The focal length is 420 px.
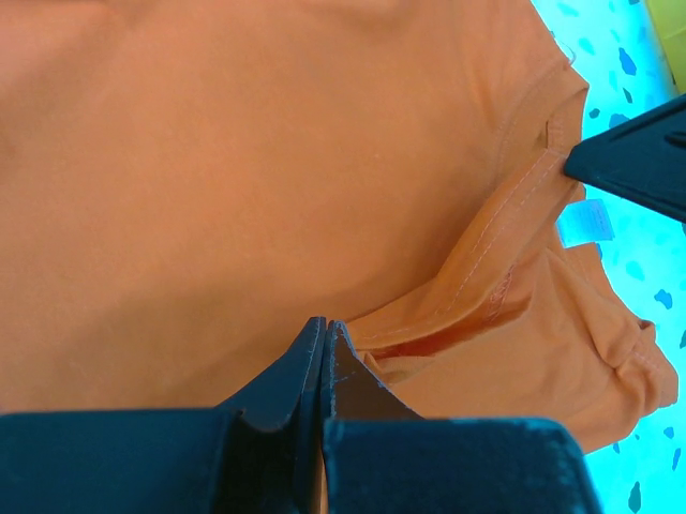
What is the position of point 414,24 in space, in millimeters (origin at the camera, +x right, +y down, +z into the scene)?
(35, -131, 229)

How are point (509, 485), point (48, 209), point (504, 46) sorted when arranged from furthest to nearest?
point (504, 46)
point (48, 209)
point (509, 485)

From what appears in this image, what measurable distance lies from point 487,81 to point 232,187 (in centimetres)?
16.2

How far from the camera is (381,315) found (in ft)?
0.66

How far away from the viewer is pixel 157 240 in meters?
0.18

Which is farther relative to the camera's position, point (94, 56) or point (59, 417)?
point (94, 56)

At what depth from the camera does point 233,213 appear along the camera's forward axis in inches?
7.54

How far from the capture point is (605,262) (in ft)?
0.90

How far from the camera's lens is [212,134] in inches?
7.48

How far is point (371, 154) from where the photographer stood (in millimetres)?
215

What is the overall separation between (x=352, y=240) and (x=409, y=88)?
3.59 inches

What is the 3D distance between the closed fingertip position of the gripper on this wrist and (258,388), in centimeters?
6.3

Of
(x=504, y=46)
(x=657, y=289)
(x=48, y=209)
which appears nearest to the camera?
(x=48, y=209)

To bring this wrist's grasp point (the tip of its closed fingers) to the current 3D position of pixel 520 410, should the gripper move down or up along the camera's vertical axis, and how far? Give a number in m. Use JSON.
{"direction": "down", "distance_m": 0.059}

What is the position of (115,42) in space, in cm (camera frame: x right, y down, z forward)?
(-10.1, -9.4, 17.7)

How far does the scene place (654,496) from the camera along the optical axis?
11.13 inches

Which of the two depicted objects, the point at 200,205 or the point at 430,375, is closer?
the point at 200,205

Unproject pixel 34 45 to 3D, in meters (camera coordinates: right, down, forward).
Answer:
(-0.127, -0.087, 0.167)

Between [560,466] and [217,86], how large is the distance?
0.664ft

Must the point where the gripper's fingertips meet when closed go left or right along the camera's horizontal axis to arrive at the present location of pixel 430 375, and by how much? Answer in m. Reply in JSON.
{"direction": "right", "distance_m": 0.049}

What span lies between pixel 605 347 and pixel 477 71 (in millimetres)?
182

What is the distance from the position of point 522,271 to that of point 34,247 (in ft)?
0.72

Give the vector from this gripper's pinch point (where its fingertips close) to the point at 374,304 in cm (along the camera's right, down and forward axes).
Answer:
(2.1, -0.2, 6.3)

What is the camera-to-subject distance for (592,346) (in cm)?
25.2

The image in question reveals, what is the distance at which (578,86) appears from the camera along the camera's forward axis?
253 mm

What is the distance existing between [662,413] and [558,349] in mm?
120
